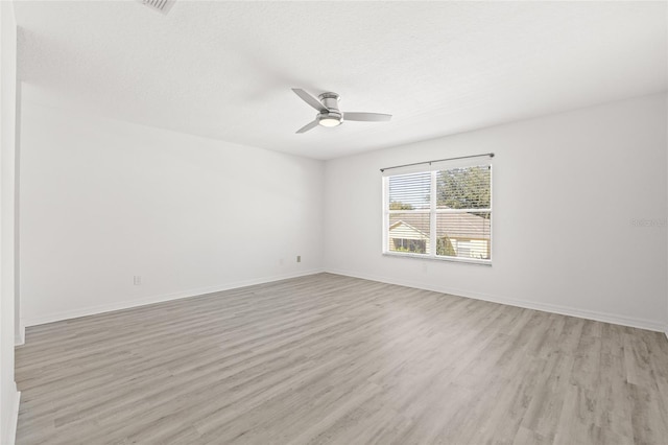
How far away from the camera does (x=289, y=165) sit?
6.21 meters

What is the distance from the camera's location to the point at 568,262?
148 inches

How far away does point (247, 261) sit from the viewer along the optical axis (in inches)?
216

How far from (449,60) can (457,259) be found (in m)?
3.20

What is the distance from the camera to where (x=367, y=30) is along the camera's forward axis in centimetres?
217

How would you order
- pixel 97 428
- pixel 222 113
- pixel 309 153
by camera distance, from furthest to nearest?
pixel 309 153
pixel 222 113
pixel 97 428

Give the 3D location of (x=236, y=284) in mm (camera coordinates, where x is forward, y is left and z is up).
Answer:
(5293, 1774, -1129)

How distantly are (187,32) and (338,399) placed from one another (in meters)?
2.88

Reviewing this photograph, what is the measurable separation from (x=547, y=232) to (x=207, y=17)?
4482 mm

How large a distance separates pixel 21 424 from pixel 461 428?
8.49 ft

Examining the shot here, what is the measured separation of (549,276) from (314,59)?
3.96 meters

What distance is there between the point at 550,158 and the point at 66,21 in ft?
16.9

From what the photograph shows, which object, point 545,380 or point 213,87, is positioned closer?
point 545,380

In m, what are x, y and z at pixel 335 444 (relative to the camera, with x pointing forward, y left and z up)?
(1.57, -0.01, -1.19)

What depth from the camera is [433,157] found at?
5.02m

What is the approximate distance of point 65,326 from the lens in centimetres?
334

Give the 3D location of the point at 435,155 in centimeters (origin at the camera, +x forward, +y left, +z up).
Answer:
(500, -175, 116)

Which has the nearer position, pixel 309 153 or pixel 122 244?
pixel 122 244

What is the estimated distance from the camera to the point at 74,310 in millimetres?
3668

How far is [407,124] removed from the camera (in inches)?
168

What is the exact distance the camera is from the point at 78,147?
3746 millimetres

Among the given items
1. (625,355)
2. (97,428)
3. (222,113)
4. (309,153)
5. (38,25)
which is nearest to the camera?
(97,428)

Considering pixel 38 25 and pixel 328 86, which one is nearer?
pixel 38 25
